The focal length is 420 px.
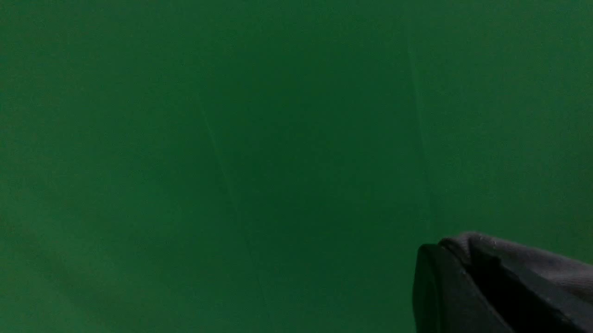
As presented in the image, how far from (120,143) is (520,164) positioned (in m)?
0.337

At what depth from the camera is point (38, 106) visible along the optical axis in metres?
0.308

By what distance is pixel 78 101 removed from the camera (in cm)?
31.0

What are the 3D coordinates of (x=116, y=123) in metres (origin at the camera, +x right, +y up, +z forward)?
(-0.138, 0.037, 0.320)

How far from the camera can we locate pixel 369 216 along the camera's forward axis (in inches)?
14.75

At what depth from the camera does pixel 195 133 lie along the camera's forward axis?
1.079 ft

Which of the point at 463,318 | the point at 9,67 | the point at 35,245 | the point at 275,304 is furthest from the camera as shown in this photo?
the point at 275,304

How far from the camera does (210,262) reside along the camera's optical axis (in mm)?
372

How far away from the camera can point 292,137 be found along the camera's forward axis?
33.9 cm

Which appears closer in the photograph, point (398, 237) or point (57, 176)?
point (57, 176)

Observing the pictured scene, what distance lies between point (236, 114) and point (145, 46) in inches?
3.17

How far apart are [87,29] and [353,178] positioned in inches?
9.05

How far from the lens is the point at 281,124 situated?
33.4 centimetres

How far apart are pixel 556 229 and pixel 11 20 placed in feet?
1.573

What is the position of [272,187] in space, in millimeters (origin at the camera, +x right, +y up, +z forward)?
(-22, -13, 353)

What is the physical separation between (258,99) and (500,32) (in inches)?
7.58

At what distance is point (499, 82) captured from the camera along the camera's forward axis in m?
0.339

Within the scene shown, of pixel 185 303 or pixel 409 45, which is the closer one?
pixel 409 45

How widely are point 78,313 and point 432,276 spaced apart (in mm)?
356

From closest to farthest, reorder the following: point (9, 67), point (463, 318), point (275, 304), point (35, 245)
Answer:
point (463, 318), point (9, 67), point (35, 245), point (275, 304)

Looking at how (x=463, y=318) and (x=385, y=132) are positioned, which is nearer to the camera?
(x=463, y=318)

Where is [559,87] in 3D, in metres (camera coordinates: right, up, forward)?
(0.214, 0.069, 0.345)

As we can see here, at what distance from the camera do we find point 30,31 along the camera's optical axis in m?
0.288
